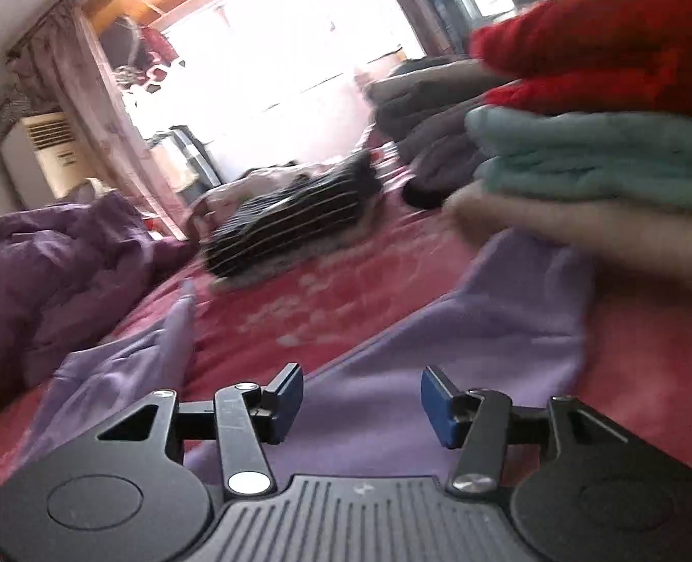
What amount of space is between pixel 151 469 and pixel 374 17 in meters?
3.69

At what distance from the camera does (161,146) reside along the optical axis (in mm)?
2543

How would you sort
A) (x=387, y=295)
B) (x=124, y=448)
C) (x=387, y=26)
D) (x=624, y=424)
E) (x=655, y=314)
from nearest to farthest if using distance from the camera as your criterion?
1. (x=124, y=448)
2. (x=624, y=424)
3. (x=655, y=314)
4. (x=387, y=295)
5. (x=387, y=26)

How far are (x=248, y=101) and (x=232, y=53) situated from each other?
50.5cm

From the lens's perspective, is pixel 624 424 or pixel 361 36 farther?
pixel 361 36

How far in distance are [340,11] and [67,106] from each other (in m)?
2.41

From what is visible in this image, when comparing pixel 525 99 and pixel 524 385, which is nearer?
pixel 524 385

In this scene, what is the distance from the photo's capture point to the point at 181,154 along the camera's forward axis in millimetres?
2682

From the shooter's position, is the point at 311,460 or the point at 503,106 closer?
the point at 311,460

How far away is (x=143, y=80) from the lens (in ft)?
7.67

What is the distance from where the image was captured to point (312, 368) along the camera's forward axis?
0.23 m

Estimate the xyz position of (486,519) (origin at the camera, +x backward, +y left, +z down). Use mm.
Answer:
(-47, -21, 37)

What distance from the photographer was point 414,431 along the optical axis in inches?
5.99

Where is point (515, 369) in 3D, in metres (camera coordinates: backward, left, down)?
(-0.153, -0.074, 0.039)

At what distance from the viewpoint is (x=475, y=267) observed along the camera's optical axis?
0.20m

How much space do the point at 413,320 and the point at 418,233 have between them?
5.38 inches

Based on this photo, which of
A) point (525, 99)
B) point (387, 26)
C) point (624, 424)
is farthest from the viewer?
point (387, 26)

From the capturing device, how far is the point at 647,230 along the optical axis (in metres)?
0.12

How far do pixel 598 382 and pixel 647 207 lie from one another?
7.7 cm

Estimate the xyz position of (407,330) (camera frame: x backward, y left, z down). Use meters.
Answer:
(-0.195, -0.032, 0.026)

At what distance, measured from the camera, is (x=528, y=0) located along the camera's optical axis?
111.3 cm

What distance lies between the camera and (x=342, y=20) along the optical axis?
2854 millimetres

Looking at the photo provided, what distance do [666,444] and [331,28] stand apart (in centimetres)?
366.3
